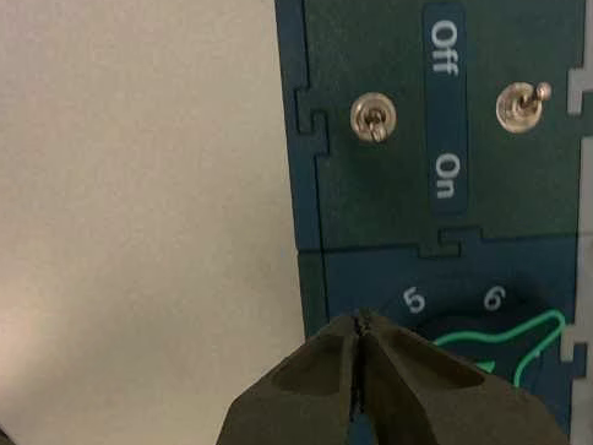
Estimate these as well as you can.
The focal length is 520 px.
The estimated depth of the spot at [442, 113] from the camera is 19.1 centimetres.
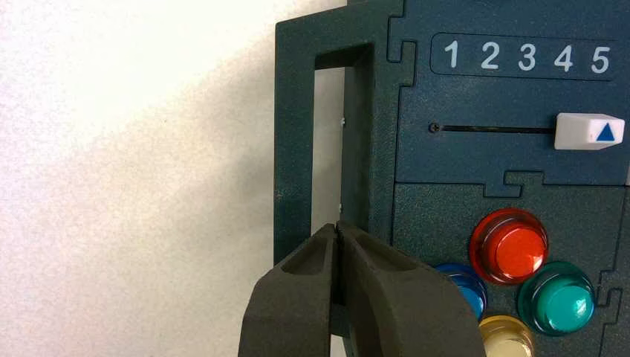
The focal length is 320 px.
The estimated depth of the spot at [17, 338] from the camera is 20.2 centimetres.
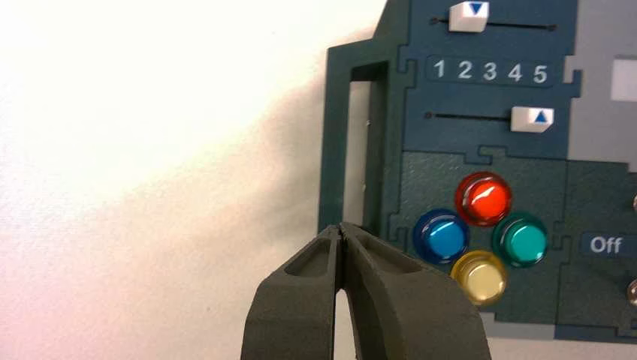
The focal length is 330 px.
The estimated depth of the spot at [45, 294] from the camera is 27.7 centimetres.
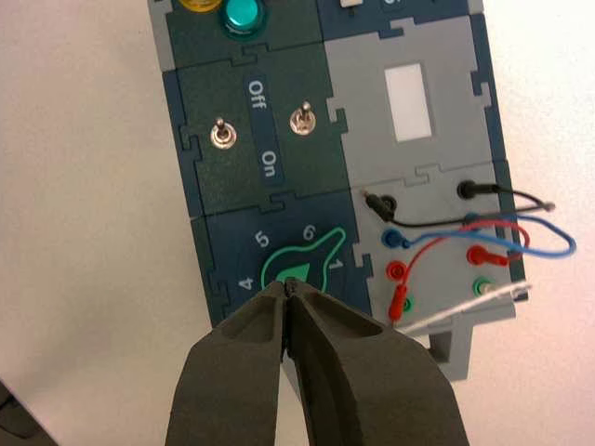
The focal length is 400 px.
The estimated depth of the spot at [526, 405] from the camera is 38.6 centimetres.
